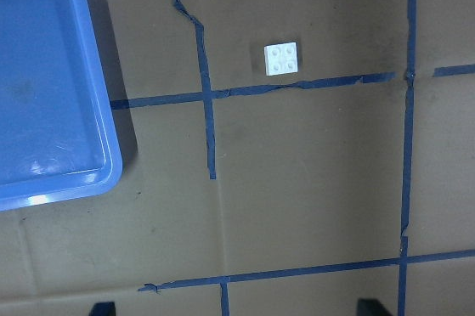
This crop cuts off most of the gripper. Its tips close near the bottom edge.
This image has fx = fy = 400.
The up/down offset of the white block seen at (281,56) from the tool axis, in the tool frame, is 14.7 cm up.
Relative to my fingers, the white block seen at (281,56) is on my right.
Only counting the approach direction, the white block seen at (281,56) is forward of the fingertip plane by 29.0 cm.
